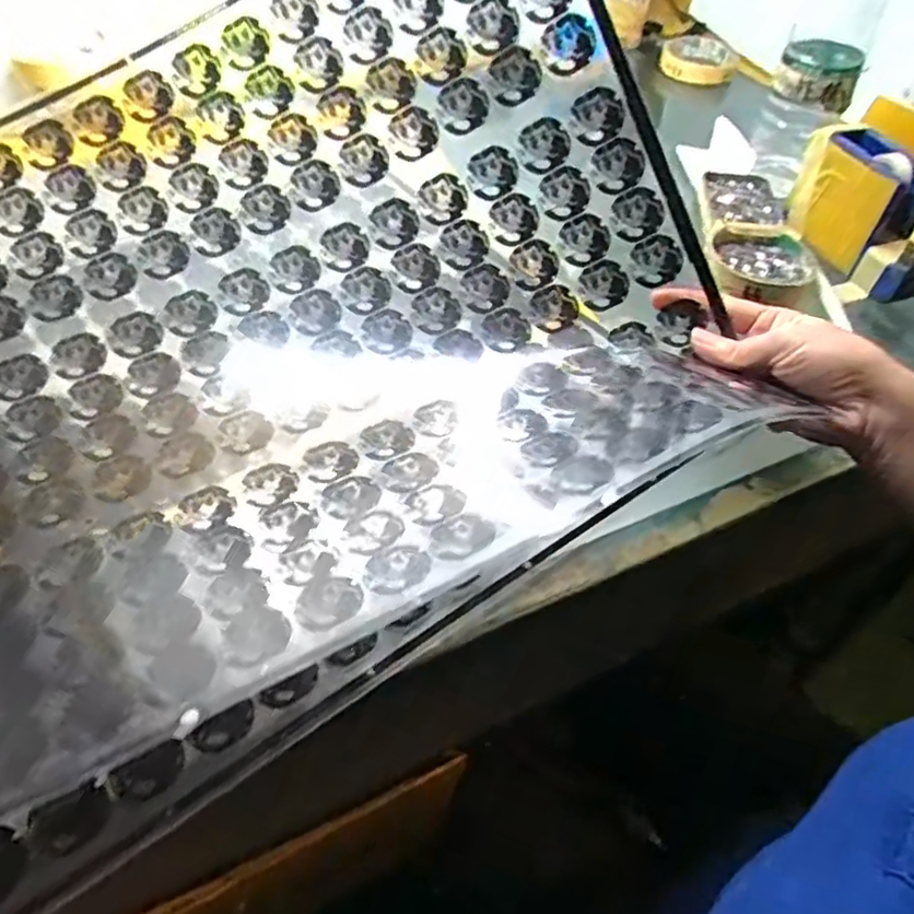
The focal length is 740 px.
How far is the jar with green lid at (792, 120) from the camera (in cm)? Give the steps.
Edges: (833, 40), (775, 195)
True size ≈ 13.7 cm
Size in pixels = sqrt((833 - 775)^2 + (195 - 40)^2) = 165 px
Distance from the camera = focal length * true size / size in pixels = 740 * 13.7 / 165 = 61.4 cm
